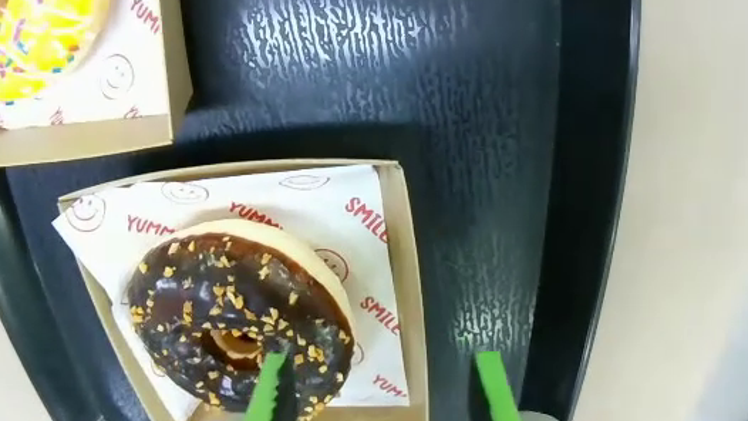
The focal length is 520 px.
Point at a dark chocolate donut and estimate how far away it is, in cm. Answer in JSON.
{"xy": [239, 312], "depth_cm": 16.1}
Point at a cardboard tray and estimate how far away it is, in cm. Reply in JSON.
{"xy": [398, 312], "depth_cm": 18.8}
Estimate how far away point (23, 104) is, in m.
0.179
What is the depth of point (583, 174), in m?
0.167
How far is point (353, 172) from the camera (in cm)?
15.6
